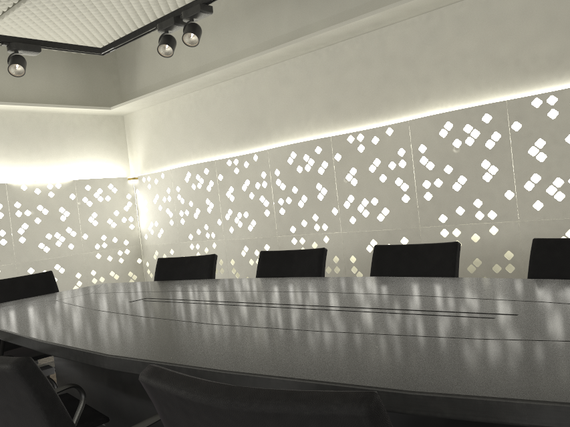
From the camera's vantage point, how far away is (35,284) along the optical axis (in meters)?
3.34

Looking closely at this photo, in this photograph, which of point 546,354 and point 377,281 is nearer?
point 546,354

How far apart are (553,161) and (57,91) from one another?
413 centimetres

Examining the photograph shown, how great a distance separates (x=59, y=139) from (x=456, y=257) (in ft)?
13.1

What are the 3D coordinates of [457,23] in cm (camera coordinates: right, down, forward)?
(98, -109, 341)

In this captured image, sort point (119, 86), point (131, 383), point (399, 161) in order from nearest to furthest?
point (131, 383) < point (399, 161) < point (119, 86)

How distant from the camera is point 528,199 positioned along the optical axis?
10.3 feet

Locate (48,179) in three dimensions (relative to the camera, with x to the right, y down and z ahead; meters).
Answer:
(-2.06, -0.29, 5.13)

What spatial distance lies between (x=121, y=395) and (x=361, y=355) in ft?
3.84

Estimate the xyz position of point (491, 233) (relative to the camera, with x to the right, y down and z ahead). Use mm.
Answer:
(1152, 110, 3322)

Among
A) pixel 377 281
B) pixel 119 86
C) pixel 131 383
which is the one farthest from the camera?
pixel 119 86

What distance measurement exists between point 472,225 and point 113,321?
2.18 m

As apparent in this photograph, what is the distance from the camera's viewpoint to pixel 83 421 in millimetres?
1818

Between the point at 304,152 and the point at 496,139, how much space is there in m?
1.33

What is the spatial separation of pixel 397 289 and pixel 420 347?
30.4 inches

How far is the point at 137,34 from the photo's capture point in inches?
137

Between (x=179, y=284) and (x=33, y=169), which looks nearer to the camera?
(x=179, y=284)

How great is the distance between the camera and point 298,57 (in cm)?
421

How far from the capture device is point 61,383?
269cm

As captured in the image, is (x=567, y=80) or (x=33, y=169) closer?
(x=567, y=80)

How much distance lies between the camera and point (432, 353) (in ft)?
3.90

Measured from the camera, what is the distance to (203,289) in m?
2.57

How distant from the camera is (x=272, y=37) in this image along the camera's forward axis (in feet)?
14.3
